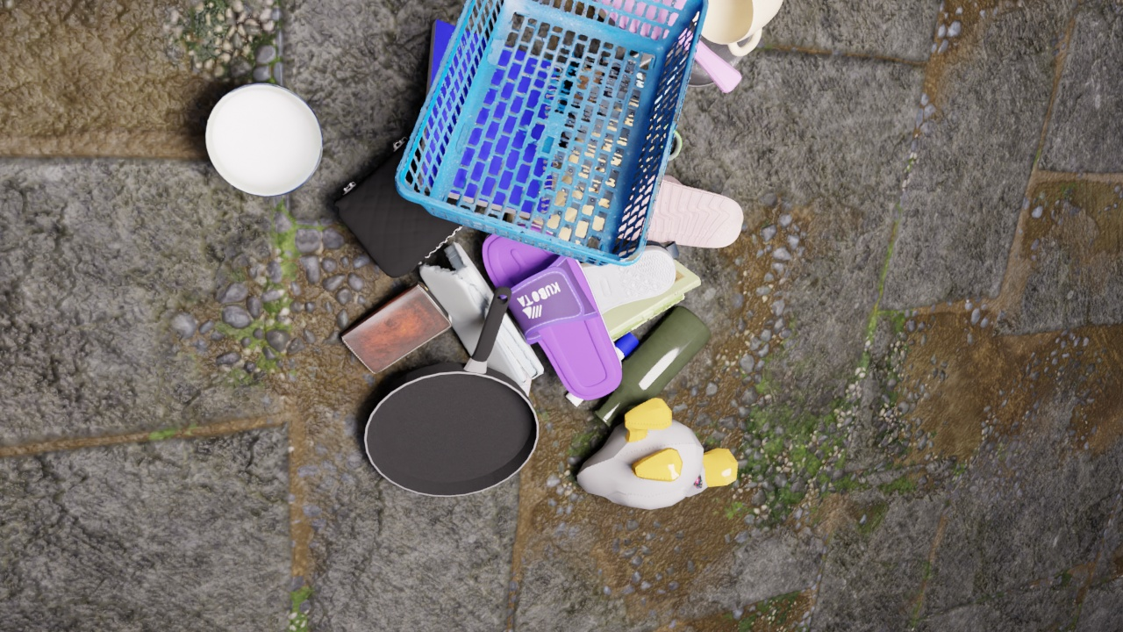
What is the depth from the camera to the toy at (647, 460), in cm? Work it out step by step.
Edges: (628, 410), (726, 486)
Real span across the line of sight ≈ 18.7 cm
Apparent span = √((726 - 628)² + (486 - 410)²) = 124 px
Focal length ≈ 810 px
Depth = focal length × real span / apparent span = 810 × 18.7 / 124 = 122.2 cm
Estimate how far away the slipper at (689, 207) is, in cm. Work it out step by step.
Edges: (653, 206), (741, 228)
Real span across the line of sight ≈ 12.7 cm
Apparent span = √((741 - 653)² + (228 - 206)²) = 91 px
Depth = focal length × real span / apparent span = 810 × 12.7 / 91 = 113.0 cm
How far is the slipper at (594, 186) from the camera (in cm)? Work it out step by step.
Edges: (489, 183), (659, 182)
Real span across the line of sight ≈ 21.7 cm
Apparent span = √((659 - 489)² + (183 - 182)²) = 170 px
Depth = focal length × real span / apparent span = 810 × 21.7 / 170 = 103.4 cm
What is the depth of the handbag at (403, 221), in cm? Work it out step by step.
Edges: (348, 183), (415, 268)
Real span across the line of sight ≈ 13.1 cm
Apparent span = √((415 - 348)² + (268 - 183)²) = 108 px
Depth = focal length × real span / apparent span = 810 × 13.1 / 108 = 98.2 cm
